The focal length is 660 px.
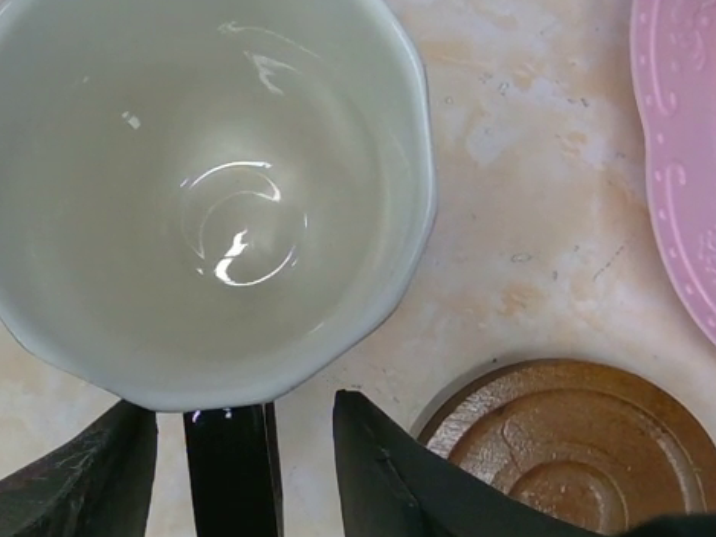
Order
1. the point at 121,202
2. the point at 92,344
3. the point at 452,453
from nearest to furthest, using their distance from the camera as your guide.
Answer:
the point at 92,344 → the point at 121,202 → the point at 452,453

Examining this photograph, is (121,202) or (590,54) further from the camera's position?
(590,54)

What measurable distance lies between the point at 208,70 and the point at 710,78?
18.8cm

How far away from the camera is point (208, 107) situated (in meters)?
0.133

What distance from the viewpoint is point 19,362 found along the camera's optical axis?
0.711ft

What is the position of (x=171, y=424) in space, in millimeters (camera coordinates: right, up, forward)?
(-65, -55, 222)

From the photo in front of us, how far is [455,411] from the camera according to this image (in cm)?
22.3

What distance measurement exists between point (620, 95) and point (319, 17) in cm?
16.4

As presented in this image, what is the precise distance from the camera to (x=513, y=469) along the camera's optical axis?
22.5cm

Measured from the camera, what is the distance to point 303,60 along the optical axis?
0.122 m

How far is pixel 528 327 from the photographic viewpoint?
237 millimetres

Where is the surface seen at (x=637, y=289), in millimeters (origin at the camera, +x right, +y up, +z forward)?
(95, -8, 242)

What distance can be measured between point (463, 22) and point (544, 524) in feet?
0.656

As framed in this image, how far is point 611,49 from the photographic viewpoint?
0.246m

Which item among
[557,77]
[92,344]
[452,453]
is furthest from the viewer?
[557,77]

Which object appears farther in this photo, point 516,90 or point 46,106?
point 516,90

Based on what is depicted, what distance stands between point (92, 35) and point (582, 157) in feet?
0.584

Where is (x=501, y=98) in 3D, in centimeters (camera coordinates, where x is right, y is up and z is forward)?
(4.8, 5.8, 24.1)

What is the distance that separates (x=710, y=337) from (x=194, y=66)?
180mm

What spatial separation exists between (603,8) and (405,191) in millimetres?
171

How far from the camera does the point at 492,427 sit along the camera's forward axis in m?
0.224

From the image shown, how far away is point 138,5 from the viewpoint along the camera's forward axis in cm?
11.4

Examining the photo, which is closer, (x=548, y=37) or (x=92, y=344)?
(x=92, y=344)
